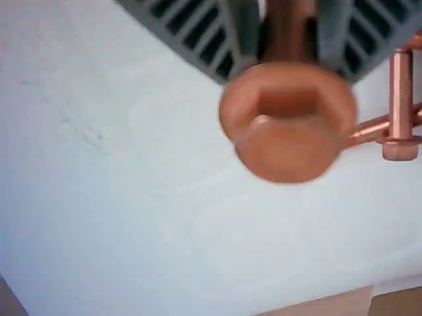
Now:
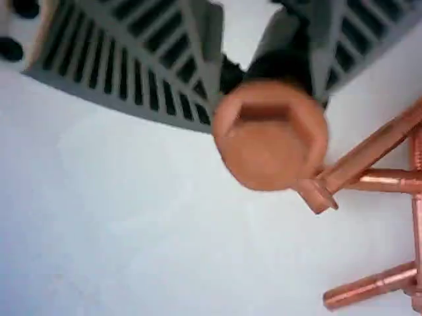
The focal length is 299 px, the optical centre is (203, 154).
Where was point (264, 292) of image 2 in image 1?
out of view
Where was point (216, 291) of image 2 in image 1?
out of view
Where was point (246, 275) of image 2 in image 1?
out of view
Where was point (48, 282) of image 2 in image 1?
out of view
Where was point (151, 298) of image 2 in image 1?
out of view
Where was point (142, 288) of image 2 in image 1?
out of view
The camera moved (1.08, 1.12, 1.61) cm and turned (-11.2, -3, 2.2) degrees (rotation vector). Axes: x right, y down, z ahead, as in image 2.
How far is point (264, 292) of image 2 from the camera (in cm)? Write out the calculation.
Match in image 1: out of view, so can't triangulate
Estimated depth ≈ 25.4 cm
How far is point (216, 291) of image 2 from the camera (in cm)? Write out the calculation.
Match in image 1: out of view, so can't triangulate
Estimated depth ≈ 24.5 cm
